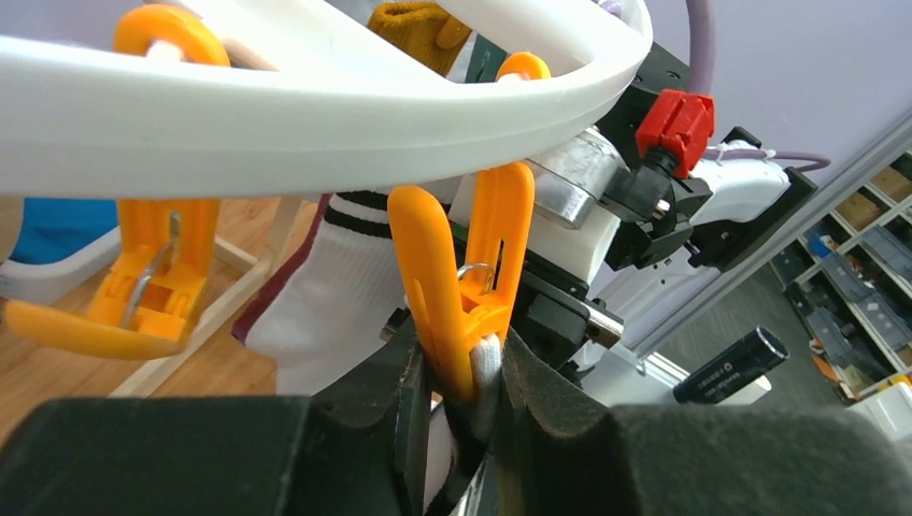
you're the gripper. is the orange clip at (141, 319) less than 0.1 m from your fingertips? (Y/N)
Y.
